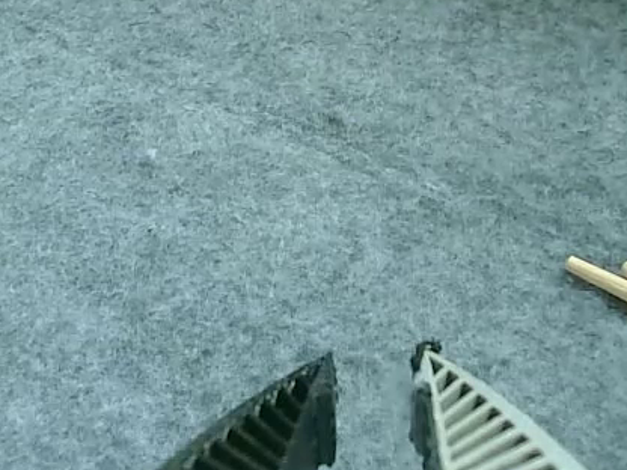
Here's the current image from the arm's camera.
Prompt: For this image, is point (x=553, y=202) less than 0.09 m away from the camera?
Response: nope

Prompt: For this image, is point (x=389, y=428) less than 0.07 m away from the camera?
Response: nope

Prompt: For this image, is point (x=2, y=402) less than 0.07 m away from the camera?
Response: nope

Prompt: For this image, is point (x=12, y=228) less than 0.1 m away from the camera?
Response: nope

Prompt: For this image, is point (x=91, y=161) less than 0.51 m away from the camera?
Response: yep

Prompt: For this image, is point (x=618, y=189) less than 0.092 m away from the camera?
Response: nope

